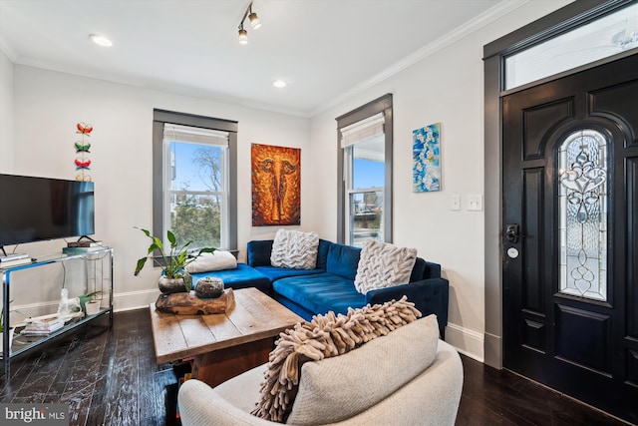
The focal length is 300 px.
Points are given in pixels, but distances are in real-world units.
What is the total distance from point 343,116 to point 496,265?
8.23ft

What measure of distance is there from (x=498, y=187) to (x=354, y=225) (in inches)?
75.2

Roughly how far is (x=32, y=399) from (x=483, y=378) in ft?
9.54

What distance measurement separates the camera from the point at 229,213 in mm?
4004

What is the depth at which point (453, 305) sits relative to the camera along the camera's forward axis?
2561 mm

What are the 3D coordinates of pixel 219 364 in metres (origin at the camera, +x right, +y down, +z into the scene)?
(-0.54, 0.82, 1.62)

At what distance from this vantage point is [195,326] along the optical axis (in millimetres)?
1749

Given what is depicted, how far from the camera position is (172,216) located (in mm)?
3719

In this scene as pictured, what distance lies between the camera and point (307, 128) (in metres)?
4.62

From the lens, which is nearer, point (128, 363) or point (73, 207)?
point (128, 363)

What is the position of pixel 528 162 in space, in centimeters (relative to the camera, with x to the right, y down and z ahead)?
(144, -35, 207)

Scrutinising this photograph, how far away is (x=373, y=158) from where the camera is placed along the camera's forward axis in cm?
355

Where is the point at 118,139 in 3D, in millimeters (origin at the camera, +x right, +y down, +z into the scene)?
(-2258, -829, 3381)

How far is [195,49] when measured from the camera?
9.19 ft

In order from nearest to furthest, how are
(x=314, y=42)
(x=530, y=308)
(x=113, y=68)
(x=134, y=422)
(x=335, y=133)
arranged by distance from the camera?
1. (x=134, y=422)
2. (x=530, y=308)
3. (x=314, y=42)
4. (x=113, y=68)
5. (x=335, y=133)

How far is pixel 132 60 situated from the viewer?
2.99 m

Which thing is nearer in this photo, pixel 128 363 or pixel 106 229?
pixel 128 363

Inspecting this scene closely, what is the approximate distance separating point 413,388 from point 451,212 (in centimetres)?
207

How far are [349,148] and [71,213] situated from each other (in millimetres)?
3061

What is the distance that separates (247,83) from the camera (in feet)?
11.6

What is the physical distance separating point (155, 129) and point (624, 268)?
4.30m

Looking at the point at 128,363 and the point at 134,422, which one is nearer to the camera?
the point at 134,422

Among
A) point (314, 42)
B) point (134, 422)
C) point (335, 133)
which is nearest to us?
point (134, 422)
